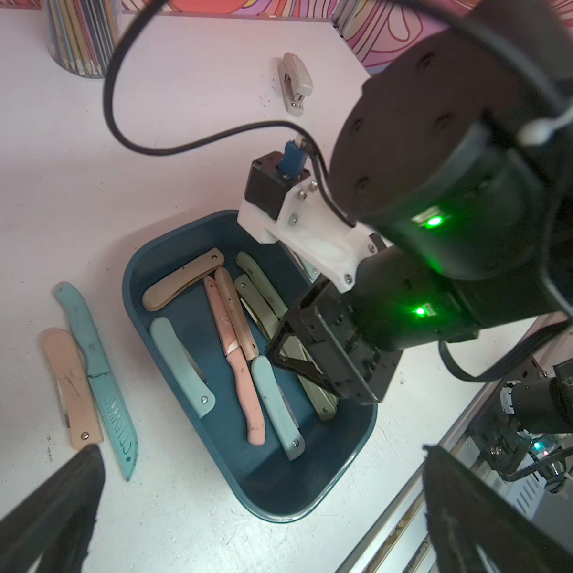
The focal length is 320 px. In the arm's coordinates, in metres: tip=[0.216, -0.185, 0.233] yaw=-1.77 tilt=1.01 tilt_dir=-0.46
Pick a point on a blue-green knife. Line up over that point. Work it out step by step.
Blue-green knife: pixel (112, 408)
Spot straight below the gripper: (163, 464)
Gap right in the image ≈ -0.049 m
Gap up in the image ≈ 0.038 m
Image right, in the arm's axes = (cos(yaw), sin(yaw)) = (cos(-1.77), sin(-1.77)) = (-0.198, -0.980)
Image up, in the arm's axes = (-sin(yaw), cos(yaw)) = (0.980, -0.198)
Move = gap right · image right + gap up · image up = -0.049 · (-0.198, -0.980) + 0.038 · (0.980, -0.198) = (0.047, 0.040) m
Target = tip + move = (0.216, -0.185) + (0.047, 0.040) = (0.263, -0.145) m
Distance to move = √(0.047² + 0.040²) = 0.062 m
Lined up already (within 0.02 m)? 0.062 ≥ 0.02, so no
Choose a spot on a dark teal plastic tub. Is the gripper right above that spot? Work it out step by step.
Dark teal plastic tub: pixel (281, 488)
Spot straight below the gripper: (163, 464)
Gap right in the image ≈ 0.096 m
Gap up in the image ≈ -0.017 m
Image right, in the arm's axes = (cos(yaw), sin(yaw)) = (cos(-1.77), sin(-1.77)) = (-0.198, -0.980)
Image up, in the arm's axes = (-sin(yaw), cos(yaw)) = (0.980, -0.198)
Move = gap right · image right + gap up · image up = 0.096 · (-0.198, -0.980) + (-0.017) · (0.980, -0.198) = (-0.036, -0.091) m
Target = tip + move = (0.216, -0.185) + (-0.036, -0.091) = (0.180, -0.276) m
Distance to move = √((-0.036)² + (-0.091)²) = 0.098 m
Lined up (within 0.02 m)? 0.098 ≥ 0.02, so no
